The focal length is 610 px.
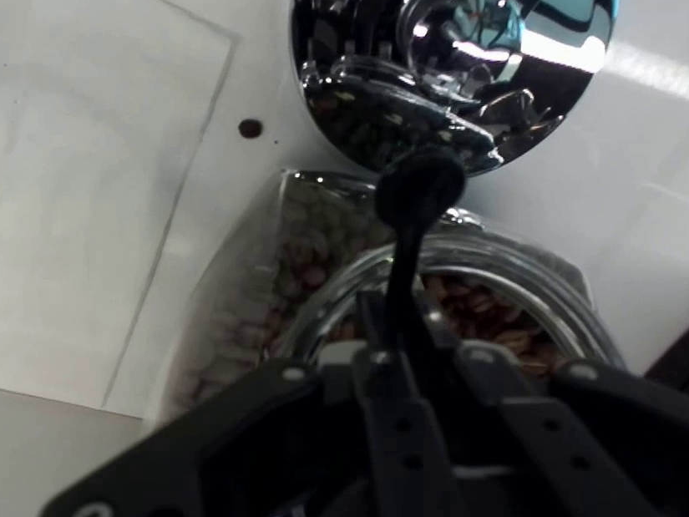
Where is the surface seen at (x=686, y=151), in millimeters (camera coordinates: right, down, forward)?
(157, -49, 302)

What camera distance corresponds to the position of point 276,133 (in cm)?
27.9

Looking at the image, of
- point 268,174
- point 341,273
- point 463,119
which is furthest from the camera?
point 268,174

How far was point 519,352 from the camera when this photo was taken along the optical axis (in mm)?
215

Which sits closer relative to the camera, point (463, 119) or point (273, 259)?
point (273, 259)

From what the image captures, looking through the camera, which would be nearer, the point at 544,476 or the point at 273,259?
the point at 544,476

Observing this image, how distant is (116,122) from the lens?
268mm

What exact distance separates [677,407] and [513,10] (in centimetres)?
18.0

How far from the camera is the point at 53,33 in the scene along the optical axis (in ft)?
0.81

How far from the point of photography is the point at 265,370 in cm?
11.9

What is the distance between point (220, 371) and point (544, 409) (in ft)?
0.40

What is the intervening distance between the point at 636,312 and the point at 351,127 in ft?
0.65

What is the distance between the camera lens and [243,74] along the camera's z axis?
0.26m

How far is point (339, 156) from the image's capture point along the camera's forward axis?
287mm

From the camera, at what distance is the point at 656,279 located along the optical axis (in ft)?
1.12

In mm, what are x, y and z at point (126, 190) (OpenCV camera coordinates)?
(-104, -33, 285)

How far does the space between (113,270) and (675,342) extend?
0.31 m

